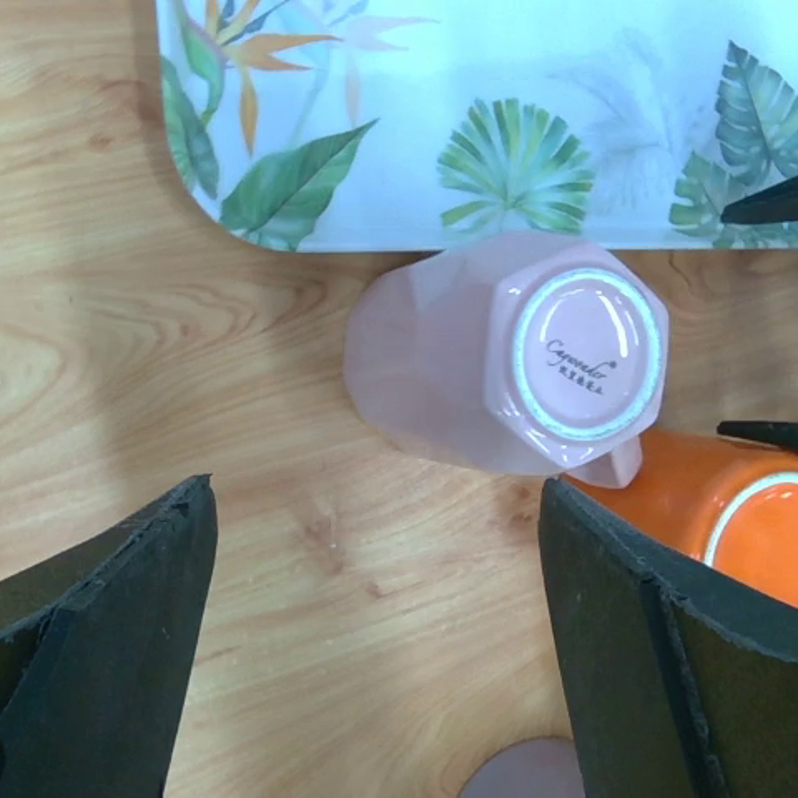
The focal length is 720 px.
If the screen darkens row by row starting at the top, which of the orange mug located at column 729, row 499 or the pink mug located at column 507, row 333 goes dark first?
the pink mug

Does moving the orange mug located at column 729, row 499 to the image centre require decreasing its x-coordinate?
yes

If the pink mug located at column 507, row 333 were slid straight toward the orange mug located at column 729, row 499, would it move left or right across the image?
right

